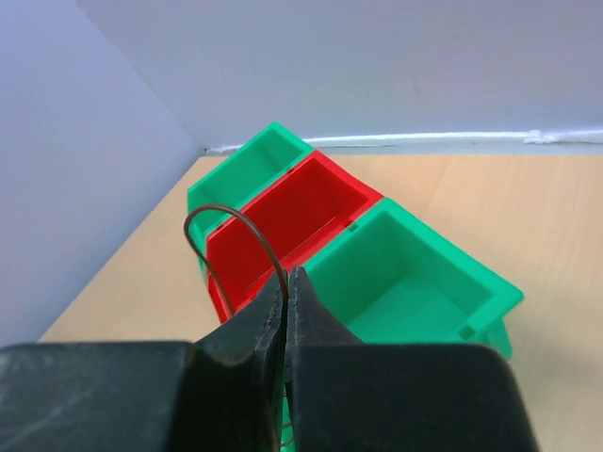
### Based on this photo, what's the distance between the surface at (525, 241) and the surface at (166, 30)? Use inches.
roughly 21.3 in

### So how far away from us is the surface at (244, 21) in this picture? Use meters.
roughly 0.445 m

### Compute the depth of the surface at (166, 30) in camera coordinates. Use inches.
roughly 21.2 in

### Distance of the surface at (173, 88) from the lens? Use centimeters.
roughly 65.9 cm

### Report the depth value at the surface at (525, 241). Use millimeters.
roughly 287 mm

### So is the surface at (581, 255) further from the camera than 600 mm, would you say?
no

